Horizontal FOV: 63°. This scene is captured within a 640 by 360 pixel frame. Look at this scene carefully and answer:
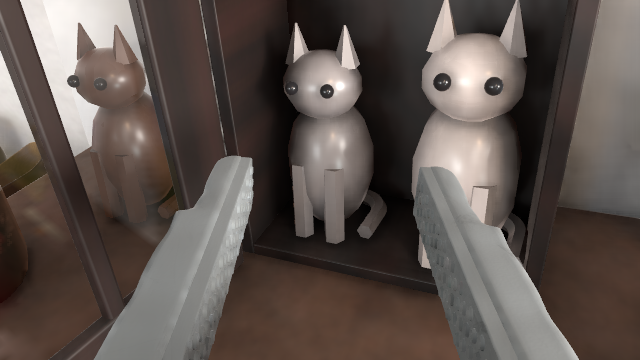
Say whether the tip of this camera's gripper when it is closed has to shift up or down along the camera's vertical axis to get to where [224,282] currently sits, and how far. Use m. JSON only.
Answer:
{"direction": "down", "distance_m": 0.023}

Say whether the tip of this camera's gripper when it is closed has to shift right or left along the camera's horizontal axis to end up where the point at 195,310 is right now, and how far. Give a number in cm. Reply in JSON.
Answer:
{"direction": "left", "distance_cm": 2.8}

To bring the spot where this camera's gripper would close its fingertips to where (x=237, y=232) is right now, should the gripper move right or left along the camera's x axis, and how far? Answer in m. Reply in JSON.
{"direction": "left", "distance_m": 0.026}

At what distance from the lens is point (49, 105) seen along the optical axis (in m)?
0.183

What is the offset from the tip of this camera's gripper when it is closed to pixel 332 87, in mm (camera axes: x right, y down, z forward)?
(2, -49, 95)

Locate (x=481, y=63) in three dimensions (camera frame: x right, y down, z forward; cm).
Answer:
(7.1, -5.1, 22.8)

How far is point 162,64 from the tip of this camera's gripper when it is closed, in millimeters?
104

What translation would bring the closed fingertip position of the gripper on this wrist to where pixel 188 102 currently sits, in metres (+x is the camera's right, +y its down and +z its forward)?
(-0.066, -0.038, 0.073)

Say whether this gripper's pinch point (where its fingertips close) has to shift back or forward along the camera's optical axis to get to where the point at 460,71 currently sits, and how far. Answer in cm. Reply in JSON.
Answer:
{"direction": "forward", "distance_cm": 6.3}

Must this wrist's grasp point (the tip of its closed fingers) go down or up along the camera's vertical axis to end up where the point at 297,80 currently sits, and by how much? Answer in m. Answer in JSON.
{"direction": "up", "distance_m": 0.054}

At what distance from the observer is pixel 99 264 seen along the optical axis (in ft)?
0.714

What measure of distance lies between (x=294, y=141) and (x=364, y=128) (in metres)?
0.041

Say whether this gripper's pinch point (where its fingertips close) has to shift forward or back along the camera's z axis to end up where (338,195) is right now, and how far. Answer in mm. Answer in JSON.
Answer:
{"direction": "forward", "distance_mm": 126}

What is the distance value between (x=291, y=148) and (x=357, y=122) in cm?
4.1

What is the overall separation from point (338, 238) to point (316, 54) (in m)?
0.107

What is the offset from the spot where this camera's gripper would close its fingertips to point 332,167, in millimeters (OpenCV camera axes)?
(2, -9, 120)

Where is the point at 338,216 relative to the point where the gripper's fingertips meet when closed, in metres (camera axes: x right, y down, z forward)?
(0.006, 0.019, 0.132)

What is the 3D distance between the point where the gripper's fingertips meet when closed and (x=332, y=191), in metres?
0.124

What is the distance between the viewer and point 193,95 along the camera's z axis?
9.55 inches

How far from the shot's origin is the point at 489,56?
0.751 feet
